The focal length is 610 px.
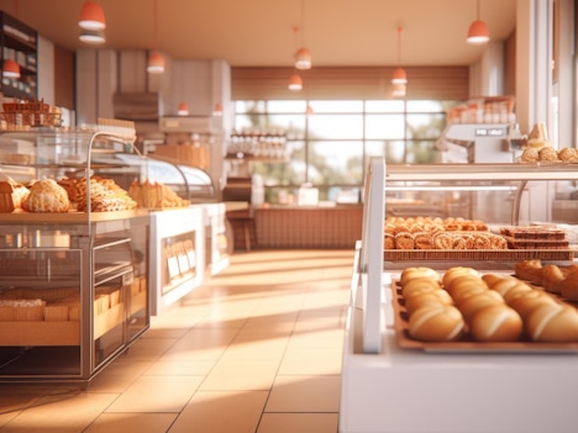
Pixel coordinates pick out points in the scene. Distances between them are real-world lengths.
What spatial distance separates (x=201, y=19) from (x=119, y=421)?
7.01m

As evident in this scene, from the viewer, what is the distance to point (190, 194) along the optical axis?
6251 mm

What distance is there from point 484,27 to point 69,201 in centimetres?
442

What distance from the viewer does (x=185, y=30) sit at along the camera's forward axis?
925 centimetres

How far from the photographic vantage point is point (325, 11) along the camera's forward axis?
8.18m

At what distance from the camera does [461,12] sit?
817 centimetres

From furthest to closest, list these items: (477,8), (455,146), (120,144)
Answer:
(477,8)
(455,146)
(120,144)

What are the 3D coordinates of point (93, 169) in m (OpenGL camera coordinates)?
(-1.46, 0.35, -4.65)

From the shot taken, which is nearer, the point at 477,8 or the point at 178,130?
the point at 477,8

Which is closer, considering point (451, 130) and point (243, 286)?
point (451, 130)

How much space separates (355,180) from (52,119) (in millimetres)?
8156

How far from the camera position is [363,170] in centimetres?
1182

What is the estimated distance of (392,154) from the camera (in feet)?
38.6

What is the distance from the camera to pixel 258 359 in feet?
12.1

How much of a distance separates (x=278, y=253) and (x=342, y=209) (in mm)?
1541

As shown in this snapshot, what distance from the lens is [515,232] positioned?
2315 mm

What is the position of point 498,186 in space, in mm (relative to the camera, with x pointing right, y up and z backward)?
(1446, 205, -4150)

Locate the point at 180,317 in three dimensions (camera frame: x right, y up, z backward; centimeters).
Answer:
(-87, -81, -496)

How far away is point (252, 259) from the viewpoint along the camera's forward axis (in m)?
9.22

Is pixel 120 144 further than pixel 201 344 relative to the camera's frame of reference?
Yes

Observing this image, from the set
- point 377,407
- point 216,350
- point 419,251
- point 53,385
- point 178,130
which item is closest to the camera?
point 377,407

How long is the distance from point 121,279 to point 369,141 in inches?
340

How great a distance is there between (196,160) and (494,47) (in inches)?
203
